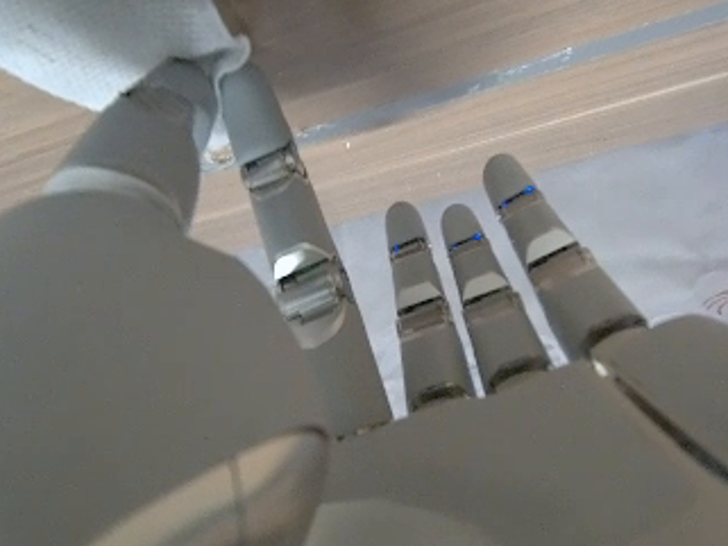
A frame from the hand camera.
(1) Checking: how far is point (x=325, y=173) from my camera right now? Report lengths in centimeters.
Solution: Around 27.0 centimeters.
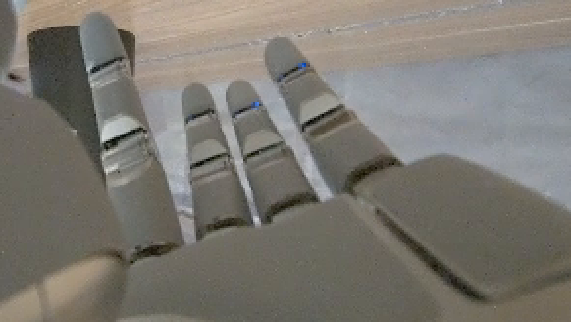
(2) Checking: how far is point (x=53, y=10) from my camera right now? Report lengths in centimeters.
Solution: Around 24.7 centimeters.
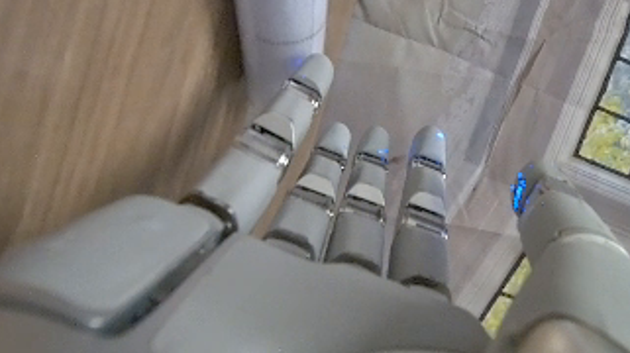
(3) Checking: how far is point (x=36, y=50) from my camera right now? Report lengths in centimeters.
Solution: Around 9.9 centimeters.
